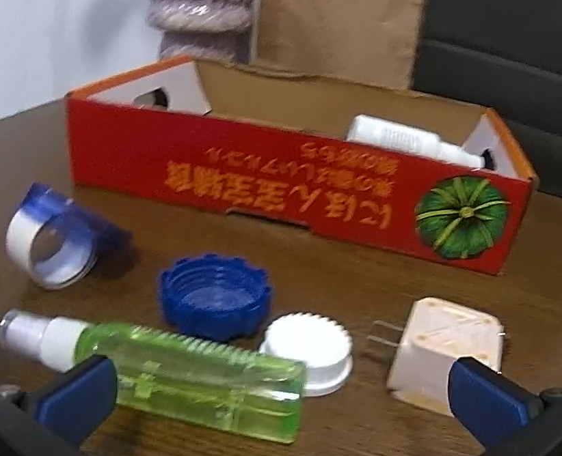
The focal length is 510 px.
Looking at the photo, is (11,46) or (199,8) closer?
(199,8)

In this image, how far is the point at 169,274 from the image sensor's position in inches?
9.63

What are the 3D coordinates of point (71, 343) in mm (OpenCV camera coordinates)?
(-81, 44, 181)

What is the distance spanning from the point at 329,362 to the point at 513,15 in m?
0.420

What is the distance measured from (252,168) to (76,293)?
0.451ft

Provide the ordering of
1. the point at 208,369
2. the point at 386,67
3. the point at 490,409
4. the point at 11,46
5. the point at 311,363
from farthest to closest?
the point at 11,46, the point at 386,67, the point at 311,363, the point at 208,369, the point at 490,409

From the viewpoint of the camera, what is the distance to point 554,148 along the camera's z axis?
0.472 meters

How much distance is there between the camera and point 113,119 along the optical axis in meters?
0.337

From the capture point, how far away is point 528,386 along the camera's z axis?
0.736ft

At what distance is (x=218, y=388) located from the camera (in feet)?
0.566

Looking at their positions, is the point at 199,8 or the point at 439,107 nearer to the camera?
the point at 439,107

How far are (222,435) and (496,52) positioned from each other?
1.483ft

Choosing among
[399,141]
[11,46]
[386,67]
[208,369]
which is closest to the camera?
[208,369]

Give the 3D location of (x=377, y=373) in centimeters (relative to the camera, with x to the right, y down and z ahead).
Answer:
(4.4, 6.7, 22.5)

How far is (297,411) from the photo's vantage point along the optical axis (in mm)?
171

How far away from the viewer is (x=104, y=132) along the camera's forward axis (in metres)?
0.345

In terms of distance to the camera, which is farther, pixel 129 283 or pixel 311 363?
pixel 129 283

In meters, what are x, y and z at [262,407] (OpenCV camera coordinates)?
(-0.006, 0.063, 0.170)

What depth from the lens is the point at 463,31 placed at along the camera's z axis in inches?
18.47

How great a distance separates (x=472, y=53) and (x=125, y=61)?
53.2 cm

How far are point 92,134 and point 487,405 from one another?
1.062 feet

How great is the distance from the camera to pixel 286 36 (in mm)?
591

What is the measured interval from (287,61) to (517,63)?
0.903ft
